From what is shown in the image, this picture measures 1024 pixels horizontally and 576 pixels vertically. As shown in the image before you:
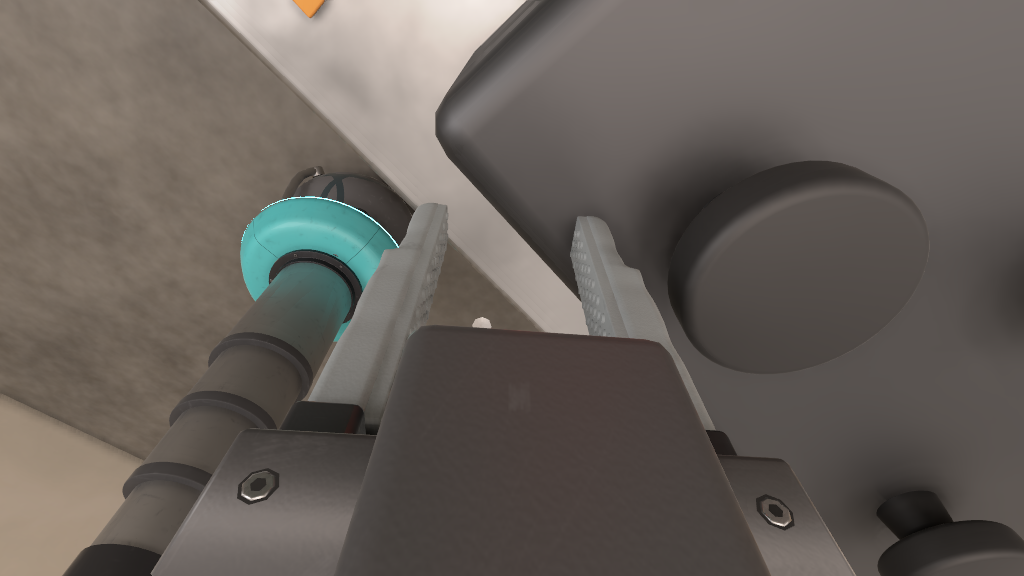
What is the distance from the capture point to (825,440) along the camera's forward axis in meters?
0.237

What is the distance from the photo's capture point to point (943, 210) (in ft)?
0.537

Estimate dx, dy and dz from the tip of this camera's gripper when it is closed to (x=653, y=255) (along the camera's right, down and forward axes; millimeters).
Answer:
(57, 9, 6)

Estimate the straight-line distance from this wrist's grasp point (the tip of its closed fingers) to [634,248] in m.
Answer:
0.049

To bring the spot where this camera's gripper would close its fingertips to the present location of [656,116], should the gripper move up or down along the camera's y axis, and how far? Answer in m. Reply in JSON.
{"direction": "up", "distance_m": 0.035}

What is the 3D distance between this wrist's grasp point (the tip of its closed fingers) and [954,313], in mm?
197

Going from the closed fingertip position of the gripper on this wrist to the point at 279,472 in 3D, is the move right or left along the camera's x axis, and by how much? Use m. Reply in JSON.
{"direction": "left", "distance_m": 0.030}

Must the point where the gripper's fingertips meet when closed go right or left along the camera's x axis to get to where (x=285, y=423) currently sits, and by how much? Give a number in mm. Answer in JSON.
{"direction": "left", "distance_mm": 37}

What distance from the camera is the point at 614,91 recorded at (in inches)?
5.53

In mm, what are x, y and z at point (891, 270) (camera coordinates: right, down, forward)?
(109, -5, 125)

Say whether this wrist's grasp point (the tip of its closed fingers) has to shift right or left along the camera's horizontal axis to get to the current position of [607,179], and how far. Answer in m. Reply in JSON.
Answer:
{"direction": "right", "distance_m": 0.035}

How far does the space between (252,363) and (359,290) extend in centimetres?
30.2

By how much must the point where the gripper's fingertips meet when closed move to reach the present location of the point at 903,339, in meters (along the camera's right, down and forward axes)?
(0.178, 0.045, 0.031)

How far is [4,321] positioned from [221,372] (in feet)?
5.091

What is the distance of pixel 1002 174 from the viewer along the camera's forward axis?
15.6 cm

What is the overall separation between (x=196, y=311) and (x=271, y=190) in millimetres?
566

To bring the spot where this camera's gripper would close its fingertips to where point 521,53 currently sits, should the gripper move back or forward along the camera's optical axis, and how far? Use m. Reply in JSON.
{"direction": "back", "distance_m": 0.030}

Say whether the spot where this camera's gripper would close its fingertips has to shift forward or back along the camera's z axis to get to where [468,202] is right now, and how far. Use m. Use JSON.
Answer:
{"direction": "forward", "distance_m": 0.185}

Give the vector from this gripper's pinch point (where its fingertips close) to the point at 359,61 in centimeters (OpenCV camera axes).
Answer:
(-10.3, -13.1, 12.9)

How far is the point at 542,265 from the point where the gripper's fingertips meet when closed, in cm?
21.9
